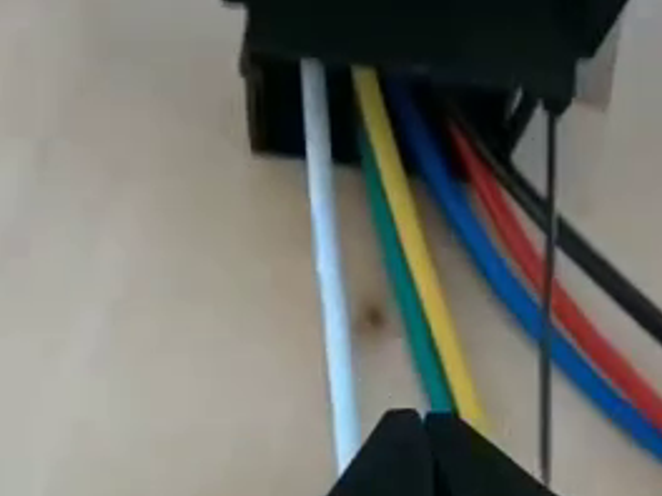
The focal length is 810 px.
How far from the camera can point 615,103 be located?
0.585ft

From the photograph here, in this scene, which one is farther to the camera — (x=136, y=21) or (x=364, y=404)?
(x=136, y=21)

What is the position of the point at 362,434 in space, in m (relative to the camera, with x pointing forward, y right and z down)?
(0.150, 0.006, 0.035)

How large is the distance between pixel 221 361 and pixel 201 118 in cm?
5.1

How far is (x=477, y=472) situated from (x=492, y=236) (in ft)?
0.283

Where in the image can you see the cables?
[415,259]

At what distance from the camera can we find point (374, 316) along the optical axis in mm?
158

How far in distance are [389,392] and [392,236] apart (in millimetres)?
30

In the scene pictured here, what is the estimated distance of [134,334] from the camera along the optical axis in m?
0.154

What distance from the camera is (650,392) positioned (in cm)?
15.4

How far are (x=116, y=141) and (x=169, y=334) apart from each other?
0.136 feet

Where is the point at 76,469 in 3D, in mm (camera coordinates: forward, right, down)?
(145, -46, 40)

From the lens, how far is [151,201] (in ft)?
0.535

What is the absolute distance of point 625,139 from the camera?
0.576 ft

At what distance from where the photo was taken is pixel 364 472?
8.4 centimetres

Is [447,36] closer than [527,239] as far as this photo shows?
Yes

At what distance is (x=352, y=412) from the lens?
151 mm

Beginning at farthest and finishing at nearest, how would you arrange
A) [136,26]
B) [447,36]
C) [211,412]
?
[136,26], [211,412], [447,36]
